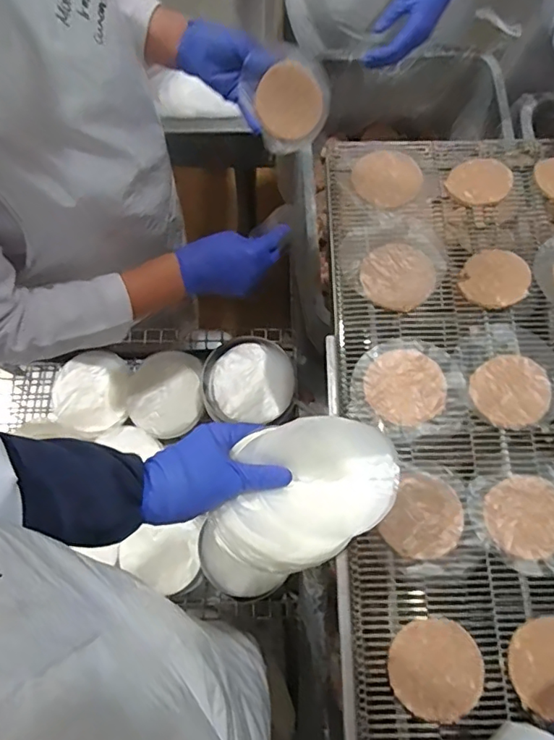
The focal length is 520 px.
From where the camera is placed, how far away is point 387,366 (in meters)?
0.584

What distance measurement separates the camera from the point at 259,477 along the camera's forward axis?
1.508ft

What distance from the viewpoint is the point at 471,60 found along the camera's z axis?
3.102 ft

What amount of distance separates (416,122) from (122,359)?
0.750m

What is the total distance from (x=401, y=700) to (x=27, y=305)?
1.822 ft

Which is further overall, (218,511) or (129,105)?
(129,105)

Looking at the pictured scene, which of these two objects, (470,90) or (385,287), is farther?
(470,90)

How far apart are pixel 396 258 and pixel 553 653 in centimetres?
43.6

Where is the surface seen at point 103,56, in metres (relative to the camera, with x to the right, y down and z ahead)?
(-0.190, -0.342, 0.571)

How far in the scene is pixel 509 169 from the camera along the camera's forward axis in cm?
66.1

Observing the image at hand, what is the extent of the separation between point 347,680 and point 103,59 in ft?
2.234

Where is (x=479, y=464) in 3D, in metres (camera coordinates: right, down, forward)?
(0.212, 0.099, 0.550)

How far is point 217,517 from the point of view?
0.462 m

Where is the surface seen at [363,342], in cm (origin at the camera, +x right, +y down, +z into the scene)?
(9.8, -3.2, 59.3)

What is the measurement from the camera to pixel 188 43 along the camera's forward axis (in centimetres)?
68.2

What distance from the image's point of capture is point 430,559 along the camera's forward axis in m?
0.513

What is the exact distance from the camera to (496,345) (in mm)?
591

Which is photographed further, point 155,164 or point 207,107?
point 207,107

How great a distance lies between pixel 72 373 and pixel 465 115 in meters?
0.896

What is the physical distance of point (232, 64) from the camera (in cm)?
67.2

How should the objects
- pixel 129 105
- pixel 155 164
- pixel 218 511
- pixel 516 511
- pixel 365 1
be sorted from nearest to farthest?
pixel 218 511, pixel 516 511, pixel 129 105, pixel 155 164, pixel 365 1

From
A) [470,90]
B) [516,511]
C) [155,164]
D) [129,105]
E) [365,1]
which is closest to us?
[516,511]

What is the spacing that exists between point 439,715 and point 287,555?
0.216 metres
